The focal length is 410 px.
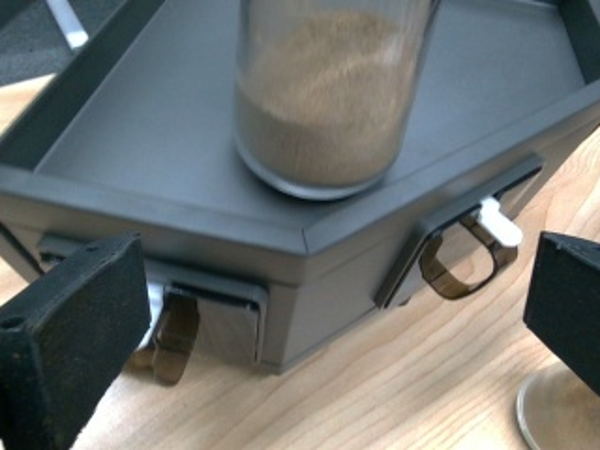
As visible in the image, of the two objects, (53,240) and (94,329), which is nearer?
(94,329)

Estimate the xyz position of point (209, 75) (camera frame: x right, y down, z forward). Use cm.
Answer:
(-4.8, -7.9, 21.3)

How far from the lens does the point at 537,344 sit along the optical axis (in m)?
0.264

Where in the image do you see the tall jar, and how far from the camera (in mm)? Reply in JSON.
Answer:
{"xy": [329, 96], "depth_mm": 132}

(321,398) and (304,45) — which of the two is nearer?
(304,45)

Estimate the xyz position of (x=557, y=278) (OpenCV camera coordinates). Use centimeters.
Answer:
(5.5, 1.1, 8.8)

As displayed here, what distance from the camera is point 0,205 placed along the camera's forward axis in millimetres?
131

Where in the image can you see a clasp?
(462,263)

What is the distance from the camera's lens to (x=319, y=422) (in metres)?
0.220

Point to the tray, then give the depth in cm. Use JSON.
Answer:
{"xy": [130, 122], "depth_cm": 18.8}

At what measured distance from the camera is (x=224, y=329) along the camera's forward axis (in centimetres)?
15.5

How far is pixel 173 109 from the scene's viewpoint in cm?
19.6

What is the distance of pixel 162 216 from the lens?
0.121 m

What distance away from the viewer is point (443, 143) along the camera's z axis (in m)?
0.195

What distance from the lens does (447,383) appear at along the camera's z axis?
0.791 feet

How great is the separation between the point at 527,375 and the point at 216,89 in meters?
0.245

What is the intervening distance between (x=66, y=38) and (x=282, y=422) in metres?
1.656

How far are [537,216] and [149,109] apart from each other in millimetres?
299

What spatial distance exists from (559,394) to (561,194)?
201mm

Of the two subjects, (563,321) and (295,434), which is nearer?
(563,321)
